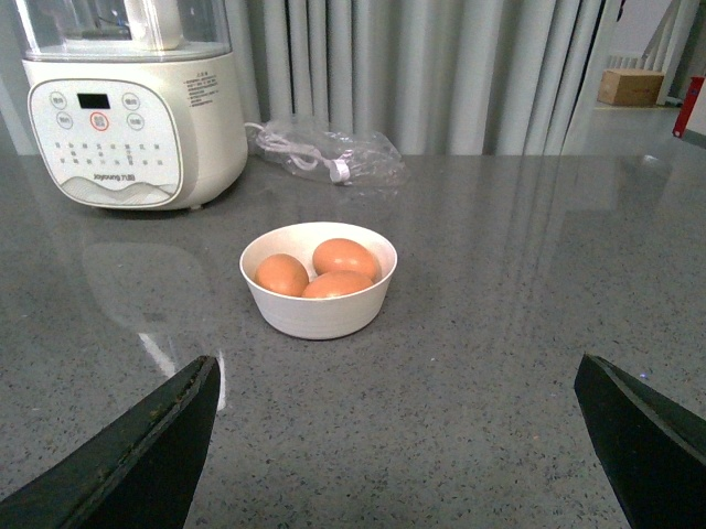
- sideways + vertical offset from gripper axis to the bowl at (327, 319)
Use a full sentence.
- Aligning the claw with the bowl at (327, 319) in the gripper's own frame takes 2.7 cm left and 10.9 cm down.
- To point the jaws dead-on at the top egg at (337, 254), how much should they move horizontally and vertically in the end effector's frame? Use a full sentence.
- The in-plane displacement from the gripper axis to the top egg at (337, 254) amounts to 2.3 cm left and 9.6 cm down.
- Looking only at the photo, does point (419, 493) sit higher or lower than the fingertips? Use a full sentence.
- In the photo, point (419, 493) appears lower than the fingertips.
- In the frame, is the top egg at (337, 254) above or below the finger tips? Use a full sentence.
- In the frame, the top egg at (337, 254) is above the finger tips.
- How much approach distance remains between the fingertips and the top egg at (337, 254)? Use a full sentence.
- Ignoring sideways offset, the top egg at (337, 254) is ahead of the fingertips along the gripper's axis by 23.6 cm.
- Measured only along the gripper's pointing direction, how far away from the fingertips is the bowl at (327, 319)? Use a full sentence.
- Along the tool axis, the bowl at (327, 319) sits beyond the tool tip by 16.6 cm.
